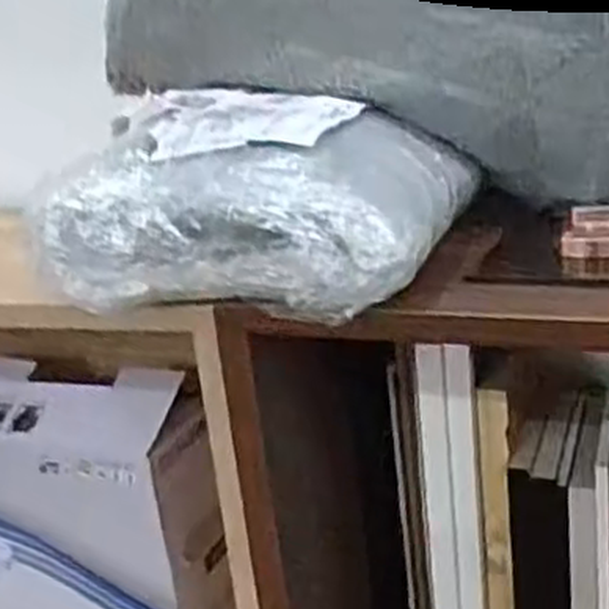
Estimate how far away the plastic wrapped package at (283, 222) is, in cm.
58.5
